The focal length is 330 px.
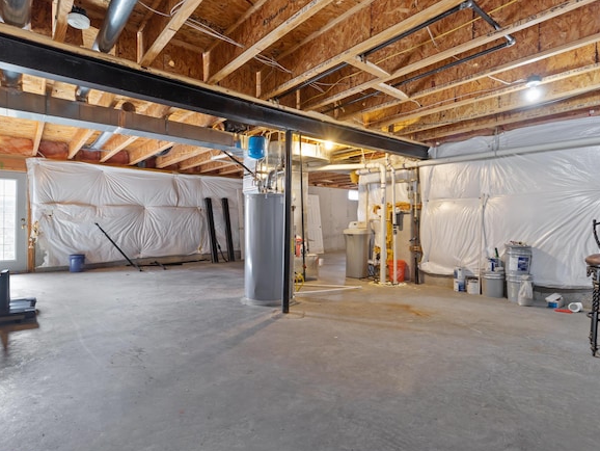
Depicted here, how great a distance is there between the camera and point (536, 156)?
15.2 feet

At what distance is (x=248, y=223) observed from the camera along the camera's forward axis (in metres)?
4.12

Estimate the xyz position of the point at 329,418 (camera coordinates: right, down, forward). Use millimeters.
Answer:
(154, 1015, 1731)

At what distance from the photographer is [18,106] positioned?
3.44 metres

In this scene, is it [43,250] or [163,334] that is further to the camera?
[43,250]

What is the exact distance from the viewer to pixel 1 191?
626cm

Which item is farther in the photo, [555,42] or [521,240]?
[521,240]

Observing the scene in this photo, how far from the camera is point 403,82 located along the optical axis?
3.42 metres

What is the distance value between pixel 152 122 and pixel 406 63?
10.6 feet

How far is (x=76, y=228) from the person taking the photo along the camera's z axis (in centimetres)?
692

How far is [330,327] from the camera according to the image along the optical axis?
3239 millimetres

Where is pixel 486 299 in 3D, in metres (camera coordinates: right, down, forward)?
(2.52, 1.01, 4.57)

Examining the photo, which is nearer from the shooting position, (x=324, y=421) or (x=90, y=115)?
(x=324, y=421)

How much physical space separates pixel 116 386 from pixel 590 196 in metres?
5.38

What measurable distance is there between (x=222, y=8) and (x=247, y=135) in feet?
8.94

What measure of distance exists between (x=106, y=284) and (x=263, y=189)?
3189 mm

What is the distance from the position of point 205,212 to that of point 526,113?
7.09 metres

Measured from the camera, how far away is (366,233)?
602 centimetres

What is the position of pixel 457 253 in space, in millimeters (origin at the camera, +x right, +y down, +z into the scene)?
(2482, 438, 5325)

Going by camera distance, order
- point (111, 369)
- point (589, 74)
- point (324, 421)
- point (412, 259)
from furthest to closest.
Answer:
point (412, 259) → point (589, 74) → point (111, 369) → point (324, 421)

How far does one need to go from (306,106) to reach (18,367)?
3533mm

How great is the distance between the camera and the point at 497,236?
4954 millimetres

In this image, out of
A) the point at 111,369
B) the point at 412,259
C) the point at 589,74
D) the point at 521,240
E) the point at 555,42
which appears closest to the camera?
the point at 111,369
